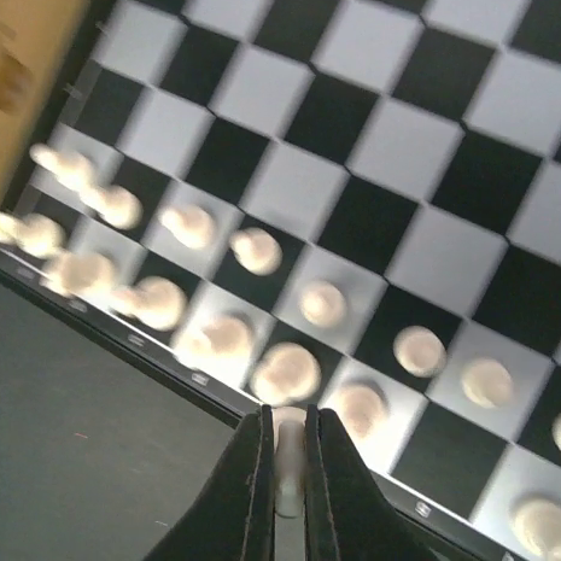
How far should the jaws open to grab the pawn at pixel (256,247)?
approx. 2.1 centimetres
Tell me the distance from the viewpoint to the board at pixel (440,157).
approx. 17.6 centimetres
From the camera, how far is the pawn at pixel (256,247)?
approx. 18.2 centimetres
